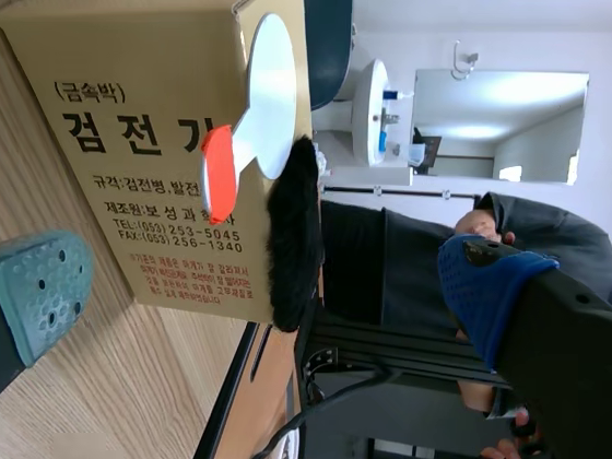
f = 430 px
Q: Work out how far pixel 33,3 is from pixel 556,31. (in centimetres) Round it.
A: The distance from pixel 33,3 to pixel 556,31 is 285 centimetres.
Q: Between pixel 140,228 and pixel 562,44, which is at greater depth?
A: In terms of distance to the camera, between pixel 140,228 and pixel 562,44 the larger belongs to pixel 562,44.
Q: How far from pixel 539,295 is pixel 215,34? (in centimetres) Round it.
A: Pixel 215,34 and pixel 539,295 sit about 13 centimetres from each other.
Q: how about pixel 556,31, is it farther than 540 centimetres from the camera
A: No.
Q: Camera distance of pixel 33,3? (in centimetres) Round it.
A: From the viewpoint of this photo, pixel 33,3 is 17 centimetres away.
Q: Find out if pixel 539,295 is farther than 10 centimetres from the camera
A: No.
